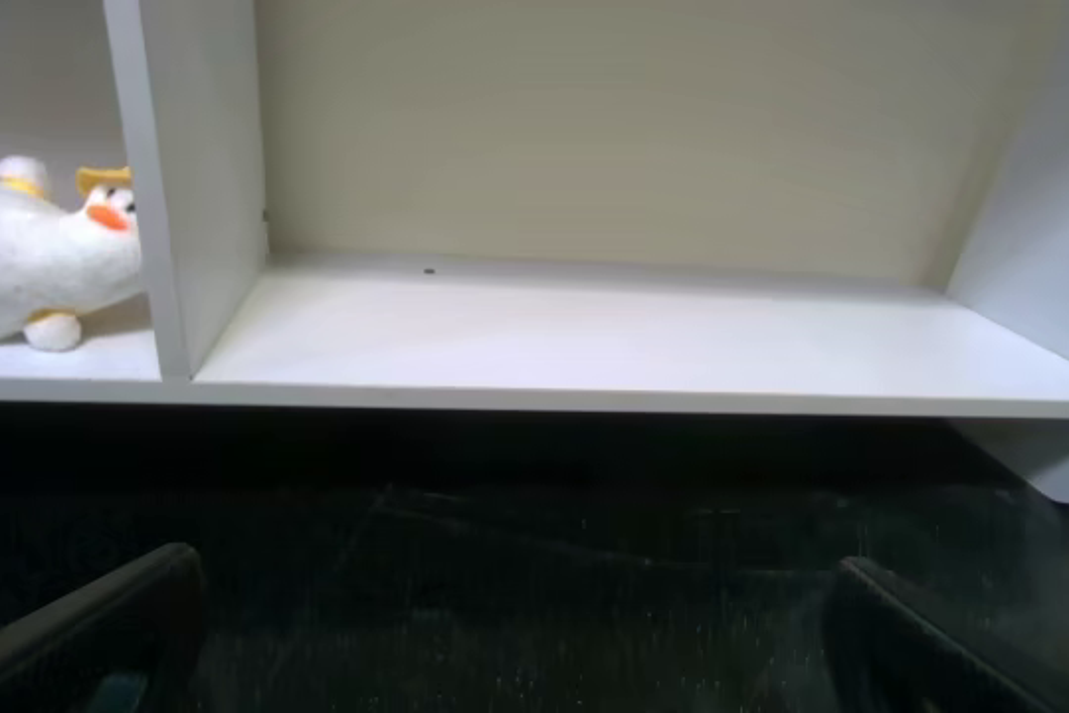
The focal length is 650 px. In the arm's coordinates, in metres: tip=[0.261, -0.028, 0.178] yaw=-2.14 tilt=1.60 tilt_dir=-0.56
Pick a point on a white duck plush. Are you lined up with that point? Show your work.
White duck plush: at (4, 258)
Going straight down, the gripper lands: below the picture
Offset right in the picture ≈ -0.230 m
Offset up in the picture ≈ 0.196 m
Picture right, in the arm's axes = (cos(yaw), sin(yaw)) = (cos(-2.14), sin(-2.14)) = (-0.539, -0.842)
Picture up, in the arm's axes = (-sin(yaw), cos(yaw)) = (0.842, -0.539)
Move = offset right · picture right + offset up · picture up = -0.230 · (-0.539, -0.842) + 0.196 · (0.842, -0.539) = (0.289, 0.088) m
Goal = tip + move = (0.261, -0.028) + (0.289, 0.088) = (0.550, 0.060) m
Distance to move = √(0.289² + 0.088²) = 0.302 m
Lined up (within 0.02 m)? 0.302 ≥ 0.02, so no
